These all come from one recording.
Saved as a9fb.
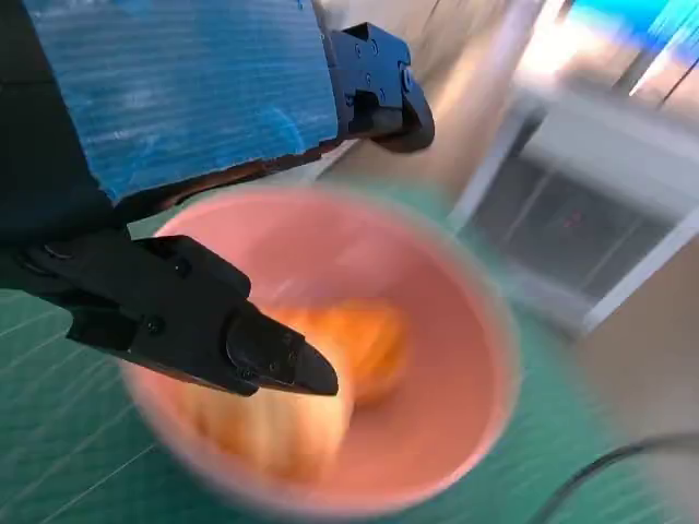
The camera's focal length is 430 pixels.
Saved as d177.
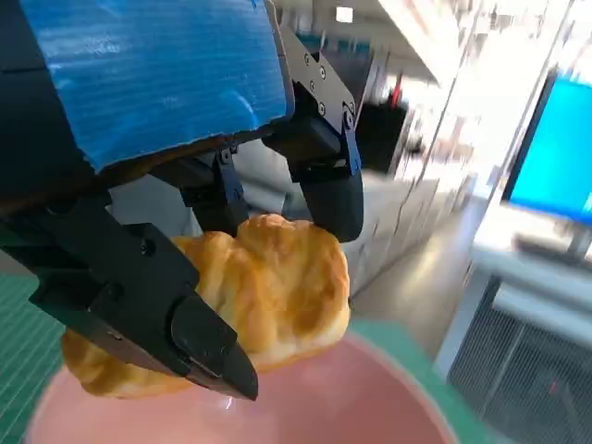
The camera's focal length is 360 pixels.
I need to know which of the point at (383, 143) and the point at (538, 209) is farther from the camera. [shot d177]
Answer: Out of the point at (383, 143) and the point at (538, 209), the one further from the camera is the point at (383, 143).
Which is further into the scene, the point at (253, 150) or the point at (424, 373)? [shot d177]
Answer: In terms of distance to the camera, between the point at (253, 150) and the point at (424, 373) the larger belongs to the point at (253, 150).
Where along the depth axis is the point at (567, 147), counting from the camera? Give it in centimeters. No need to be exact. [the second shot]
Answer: The point at (567, 147) sits 91cm from the camera.
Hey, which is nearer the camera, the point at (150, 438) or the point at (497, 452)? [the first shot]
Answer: In the depth comparison of the point at (150, 438) and the point at (497, 452), the closer one is the point at (150, 438).
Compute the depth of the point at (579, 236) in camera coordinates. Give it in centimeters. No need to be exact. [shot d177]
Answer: From where the picture was taken, the point at (579, 236) is about 99cm away.
